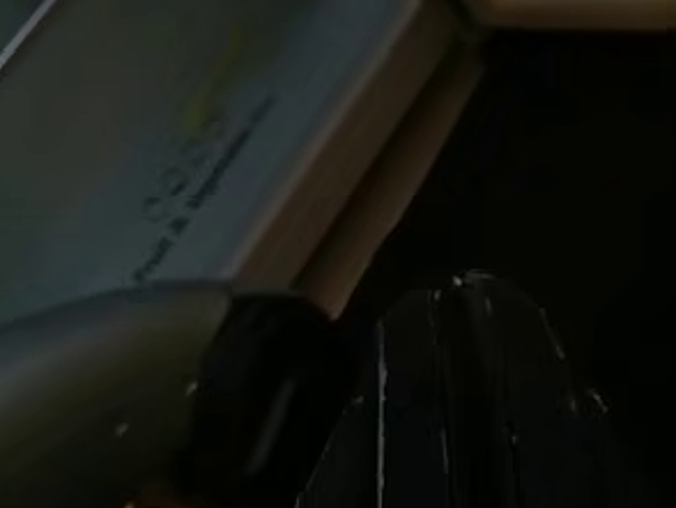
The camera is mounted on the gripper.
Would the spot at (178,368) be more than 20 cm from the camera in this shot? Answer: Yes
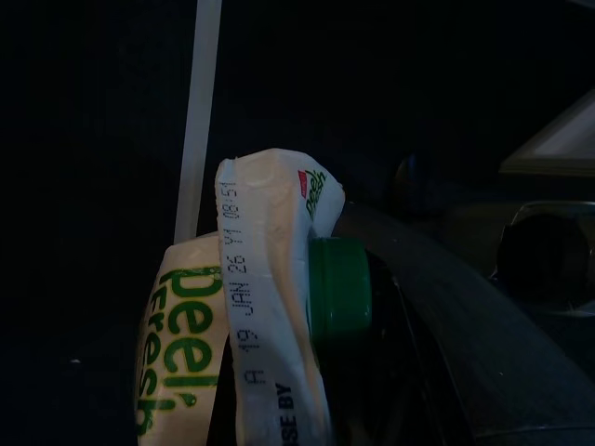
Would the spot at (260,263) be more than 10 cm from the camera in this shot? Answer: No
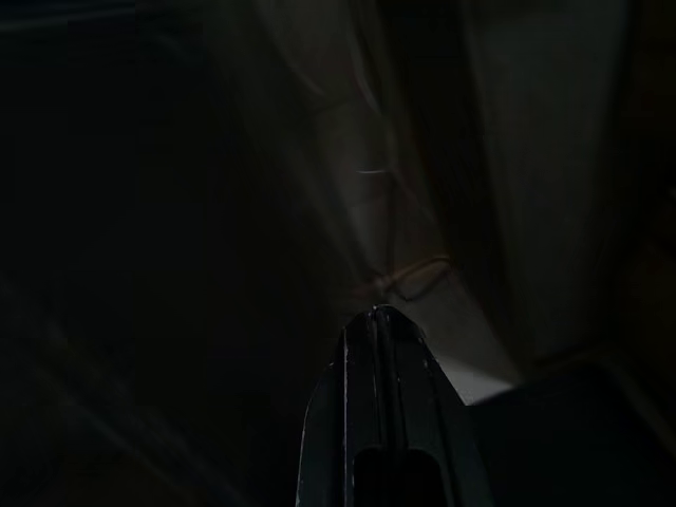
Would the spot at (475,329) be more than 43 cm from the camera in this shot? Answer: Yes
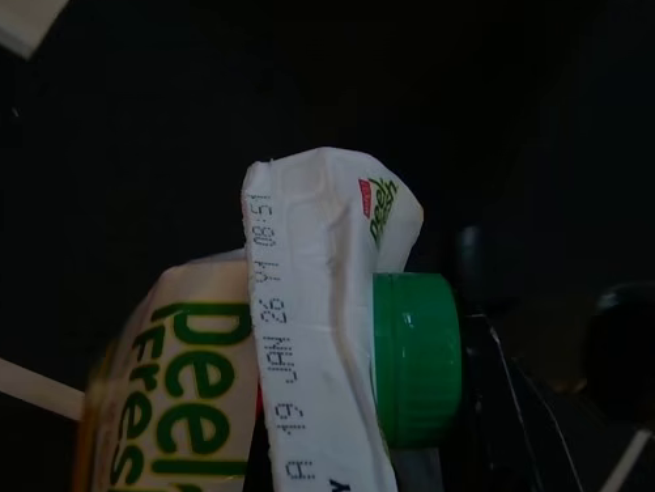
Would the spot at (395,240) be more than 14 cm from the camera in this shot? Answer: No
